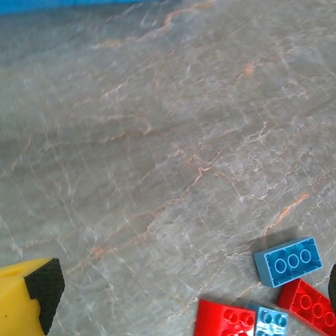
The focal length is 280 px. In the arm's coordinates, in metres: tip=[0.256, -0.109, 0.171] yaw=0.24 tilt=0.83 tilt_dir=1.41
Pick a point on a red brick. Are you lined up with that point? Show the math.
Red brick: pixel (311, 304)
Where the gripper would land if lowered straight down: (126, 262)
Offset right in the image: about 0.174 m
Offset up in the image: about -0.043 m
Image right, in the arm's axes = (cos(yaw), sin(yaw)) = (cos(0.24), sin(0.24)) = (0.971, 0.238)
Image up, in the arm's axes = (-sin(yaw), cos(yaw)) = (-0.238, 0.971)
Move = offset right * image right + offset up * image up = 0.174 * (0.971, 0.238) + (-0.043) * (-0.238, 0.971) = (0.179, 0.000) m
Goal = tip + move = (0.256, -0.109) + (0.179, 0.000) = (0.435, -0.109) m
Distance to move = sqrt(0.179^2 + 0.000^2) = 0.179 m
Lined up (within 0.02 m)? 0.179 >= 0.02, so no
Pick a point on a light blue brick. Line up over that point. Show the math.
Light blue brick: pixel (289, 261)
Where the gripper would land if lowered straight down: (126, 262)
Offset right in the image: about 0.160 m
Offset up in the image: about -0.002 m
Image right, in the arm's axes = (cos(yaw), sin(yaw)) = (cos(0.24), sin(0.24)) = (0.971, 0.238)
Image up, in the arm's axes = (-sin(yaw), cos(yaw)) = (-0.238, 0.971)
Move = offset right * image right + offset up * image up = 0.160 * (0.971, 0.238) + (-0.002) * (-0.238, 0.971) = (0.156, 0.036) m
Goal = tip + move = (0.256, -0.109) + (0.156, 0.036) = (0.412, -0.073) m
Distance to move = sqrt(0.156^2 + 0.036^2) = 0.160 m
Lined up before moving (within 0.02 m)? 0.160 >= 0.02, so no
